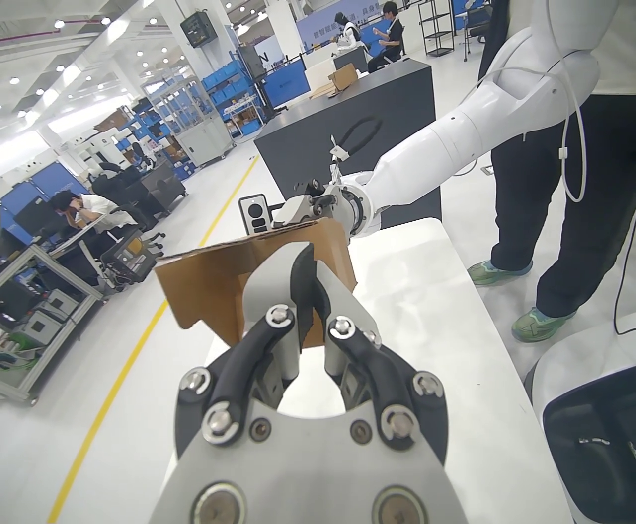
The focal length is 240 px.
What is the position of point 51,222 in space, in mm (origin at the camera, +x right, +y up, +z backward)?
(-2597, 429, -2197)

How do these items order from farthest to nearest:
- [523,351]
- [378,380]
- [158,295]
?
[158,295], [523,351], [378,380]

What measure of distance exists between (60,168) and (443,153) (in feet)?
24.64

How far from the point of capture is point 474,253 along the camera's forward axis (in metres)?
1.24

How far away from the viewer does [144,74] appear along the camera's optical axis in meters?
5.85

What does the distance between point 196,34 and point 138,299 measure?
21.808ft

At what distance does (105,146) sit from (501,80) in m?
4.96

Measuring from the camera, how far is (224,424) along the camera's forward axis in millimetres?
59

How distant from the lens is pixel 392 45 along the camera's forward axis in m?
3.86

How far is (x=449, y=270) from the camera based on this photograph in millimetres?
468

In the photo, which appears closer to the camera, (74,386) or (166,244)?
(74,386)

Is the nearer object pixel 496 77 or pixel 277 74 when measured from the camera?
pixel 496 77

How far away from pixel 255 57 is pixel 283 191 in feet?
22.85

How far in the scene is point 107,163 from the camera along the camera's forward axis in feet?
10.95

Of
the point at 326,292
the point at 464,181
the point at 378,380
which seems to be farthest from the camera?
the point at 464,181

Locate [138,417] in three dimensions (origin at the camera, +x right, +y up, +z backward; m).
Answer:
(-1.014, -0.901, -1.330)

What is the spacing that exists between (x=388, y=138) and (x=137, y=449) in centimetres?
197.4

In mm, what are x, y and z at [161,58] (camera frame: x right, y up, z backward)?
(-3956, 5516, -5866)

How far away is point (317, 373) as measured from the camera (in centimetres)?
43.7

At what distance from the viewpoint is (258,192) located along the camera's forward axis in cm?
306.1

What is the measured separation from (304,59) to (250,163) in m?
3.53

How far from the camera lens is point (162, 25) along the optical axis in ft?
18.11

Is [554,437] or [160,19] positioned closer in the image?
[554,437]
